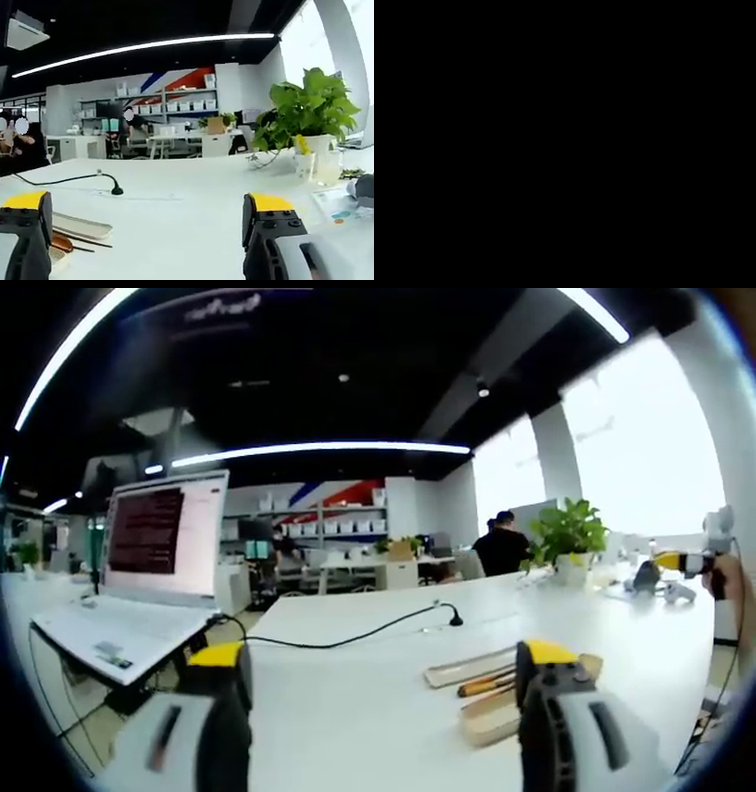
camera to the potted green plant at [305, 113] distance pls
Roughly is fine. Reply in plain English. From where the picture was taken, the potted green plant at [305, 113] is about 0.6 metres away.
Which is nearer to the camera, would you say: pixel [297, 62] or pixel [285, 4]? Reply in plain English. Between pixel [297, 62] and pixel [285, 4], the lens is nearest to pixel [285, 4].
For this image, is the camera closer to pixel [260, 102] or not, when compared with pixel [230, 117]? True or false? false
depth from camera for pixel [130, 147]
Roughly is fine. Reply in plain English. Pixel [130, 147] sits 4.1 metres from the camera.
Compute the depth of pixel [57, 110] in camera coordinates. Roughly is fine. Reply in plain English. The range from the camera to pixel [57, 110] is 4.4 metres.
What distance separates the potted green plant at [305, 113] from pixel [285, 4]? Roughly is fine. Reply in plain English. The straight-line distance between the potted green plant at [305, 113] and pixel [285, 4] is 3.2 metres.
